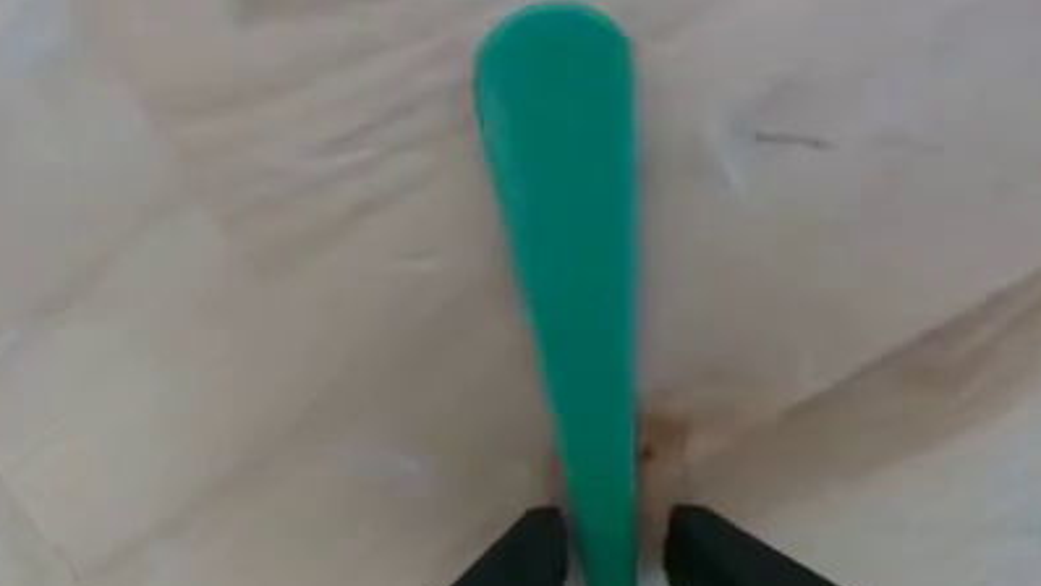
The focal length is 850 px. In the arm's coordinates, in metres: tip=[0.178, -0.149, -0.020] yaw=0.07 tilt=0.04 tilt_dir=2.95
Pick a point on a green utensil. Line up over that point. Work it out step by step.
Green utensil: pixel (561, 223)
Spot straight below the gripper: (611, 538)
Offset right in the image ~ -0.006 m
Offset up in the image ~ 0.041 m
Image right, in the arm's axes = (cos(yaw), sin(yaw)) = (cos(0.07), sin(0.07)) = (0.998, 0.070)
Image up, in the arm's axes = (-sin(yaw), cos(yaw)) = (-0.070, 0.998)
Move = offset right * image right + offset up * image up = -0.006 * (0.998, 0.070) + 0.041 * (-0.070, 0.998) = (-0.009, 0.040) m
New position = tip + move = (0.178, -0.149) + (-0.009, 0.040) = (0.169, -0.109) m
Length of the move = sqrt((-0.009)**2 + 0.040**2) = 0.041 m
Lined up before the move (within 0.02 m)? 0.041 >= 0.02, so no
